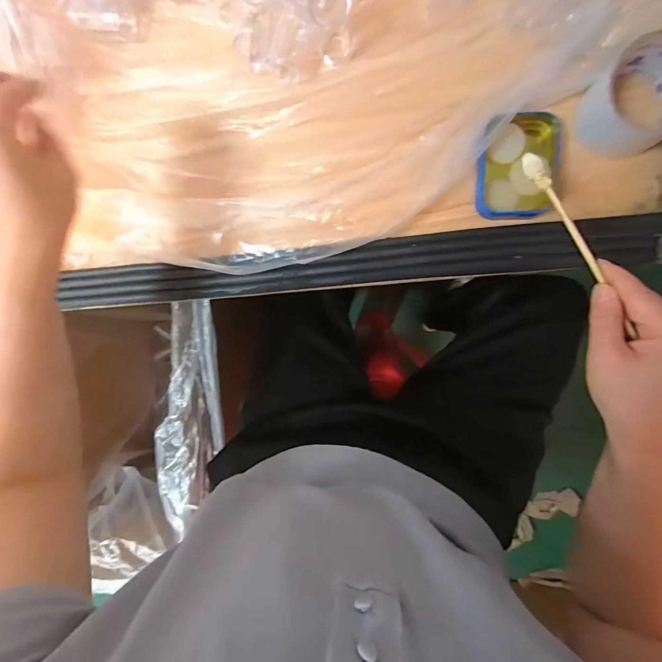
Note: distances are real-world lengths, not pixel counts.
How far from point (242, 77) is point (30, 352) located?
34.5 centimetres

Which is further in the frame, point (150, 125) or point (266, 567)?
point (150, 125)

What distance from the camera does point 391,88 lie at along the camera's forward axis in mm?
384

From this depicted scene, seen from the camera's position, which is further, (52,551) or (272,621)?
(52,551)

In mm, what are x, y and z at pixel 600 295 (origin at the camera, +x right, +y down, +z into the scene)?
(210, -28, 279)

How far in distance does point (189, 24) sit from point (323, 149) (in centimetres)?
21.2

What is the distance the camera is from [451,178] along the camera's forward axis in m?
0.352

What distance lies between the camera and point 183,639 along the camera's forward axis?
7.32 inches

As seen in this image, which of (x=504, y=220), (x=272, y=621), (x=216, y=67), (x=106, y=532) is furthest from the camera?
(x=106, y=532)

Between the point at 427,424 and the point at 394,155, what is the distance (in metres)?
0.406

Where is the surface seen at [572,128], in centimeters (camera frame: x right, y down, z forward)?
(25.1, -21.0, 37.1)

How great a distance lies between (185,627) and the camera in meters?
0.191

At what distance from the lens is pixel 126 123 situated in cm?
41.1

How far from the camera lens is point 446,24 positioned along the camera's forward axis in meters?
0.373

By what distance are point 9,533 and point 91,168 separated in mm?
352

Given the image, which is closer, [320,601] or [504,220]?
[320,601]

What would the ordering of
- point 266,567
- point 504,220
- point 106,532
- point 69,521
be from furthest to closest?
point 106,532 → point 504,220 → point 69,521 → point 266,567

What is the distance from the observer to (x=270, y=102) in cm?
39.0

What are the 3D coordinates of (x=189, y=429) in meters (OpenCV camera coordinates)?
(-0.213, 0.149, 0.539)

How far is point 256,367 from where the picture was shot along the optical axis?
0.593 m

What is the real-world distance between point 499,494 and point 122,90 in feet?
2.316

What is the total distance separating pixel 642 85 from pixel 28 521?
2.174ft

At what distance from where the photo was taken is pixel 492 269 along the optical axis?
0.384 meters
